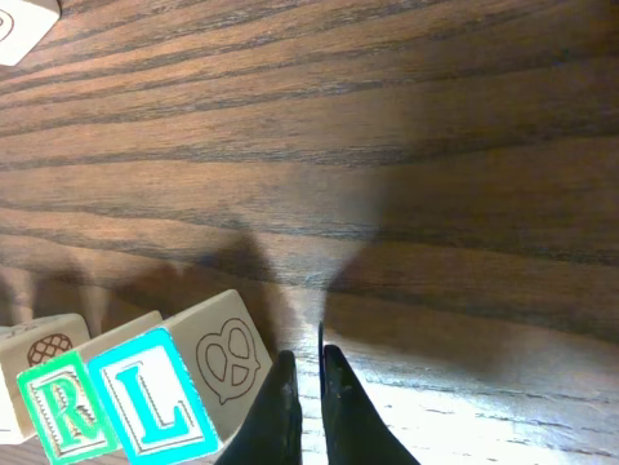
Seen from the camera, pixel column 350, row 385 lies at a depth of 7.5 centimetres.
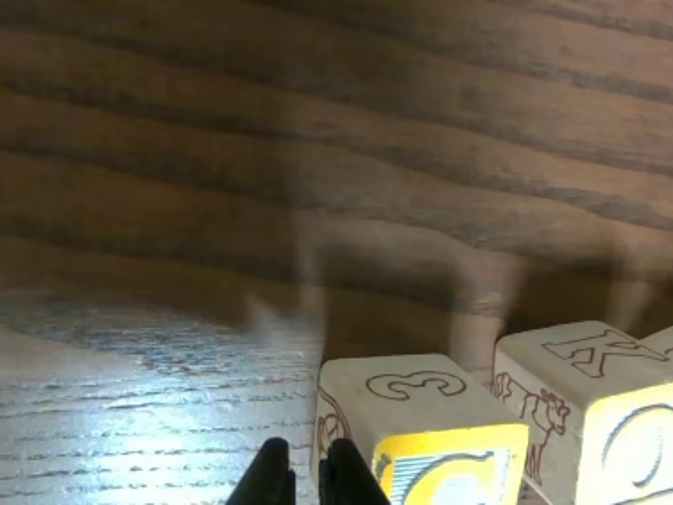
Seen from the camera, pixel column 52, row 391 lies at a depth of 10.4 centimetres.
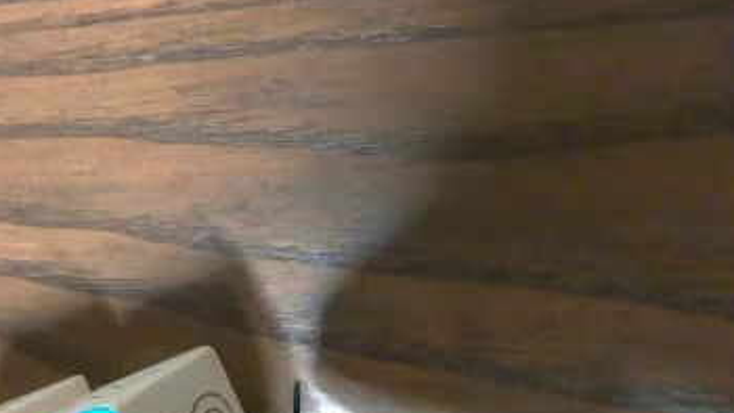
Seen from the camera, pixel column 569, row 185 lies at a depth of 9.9 centimetres.
